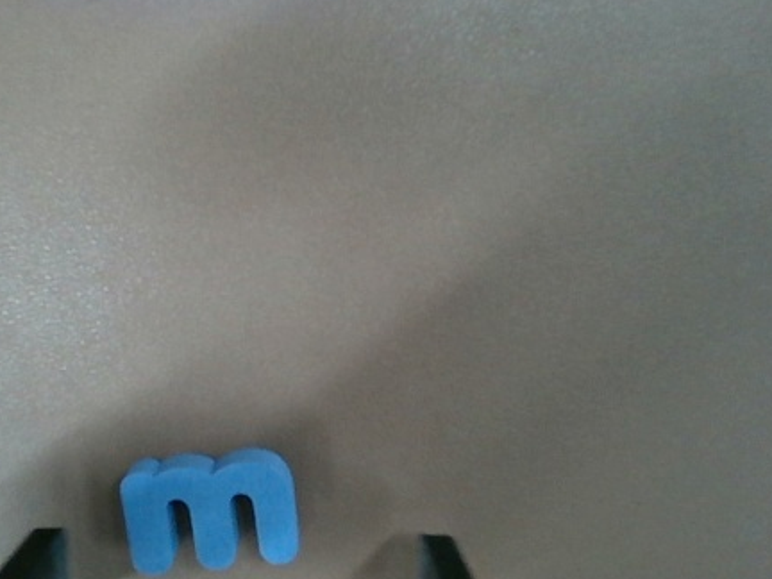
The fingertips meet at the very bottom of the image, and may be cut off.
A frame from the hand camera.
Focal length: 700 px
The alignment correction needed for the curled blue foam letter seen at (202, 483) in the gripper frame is zero inches left and one inch up.
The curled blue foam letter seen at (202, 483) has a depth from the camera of six inches.
